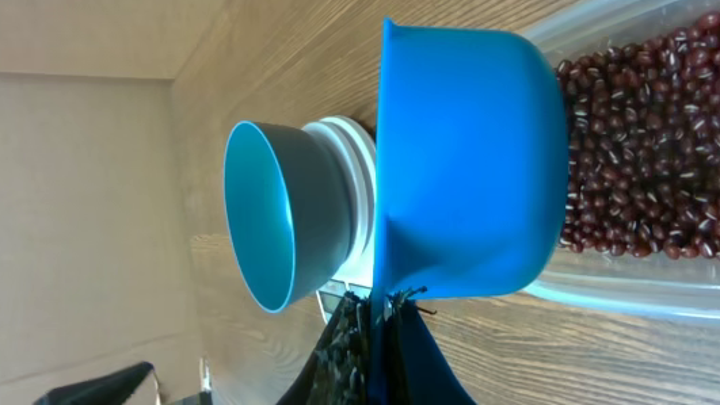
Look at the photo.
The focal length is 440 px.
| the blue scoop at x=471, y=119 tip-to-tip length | 6.5 cm |
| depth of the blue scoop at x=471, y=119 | 9.6 cm |
